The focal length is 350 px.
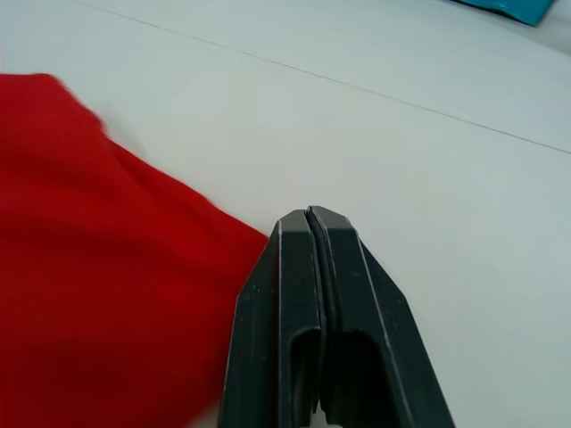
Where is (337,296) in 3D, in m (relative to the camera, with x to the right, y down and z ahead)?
(0.008, 0.015, 0.061)

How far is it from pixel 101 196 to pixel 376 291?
0.078m

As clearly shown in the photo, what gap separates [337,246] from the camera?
0.070m

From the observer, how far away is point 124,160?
0.358 ft

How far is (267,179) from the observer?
0.130 meters

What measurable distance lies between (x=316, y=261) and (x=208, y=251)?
35 millimetres

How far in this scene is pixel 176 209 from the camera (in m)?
0.100

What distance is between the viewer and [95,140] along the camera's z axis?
11.0 cm

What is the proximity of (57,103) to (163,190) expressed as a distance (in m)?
0.057

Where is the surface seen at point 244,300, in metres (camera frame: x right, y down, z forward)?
(-0.008, 0.016, 0.063)

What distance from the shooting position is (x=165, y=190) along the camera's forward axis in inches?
4.06

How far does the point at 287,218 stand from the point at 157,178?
45mm

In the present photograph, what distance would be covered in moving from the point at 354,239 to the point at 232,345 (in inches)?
1.27

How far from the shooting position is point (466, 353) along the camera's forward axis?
0.290 feet

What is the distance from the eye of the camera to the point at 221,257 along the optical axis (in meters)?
0.091

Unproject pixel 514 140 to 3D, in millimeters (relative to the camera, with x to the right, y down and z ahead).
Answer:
(114, -35, 176)

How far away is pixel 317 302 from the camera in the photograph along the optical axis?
0.197 feet
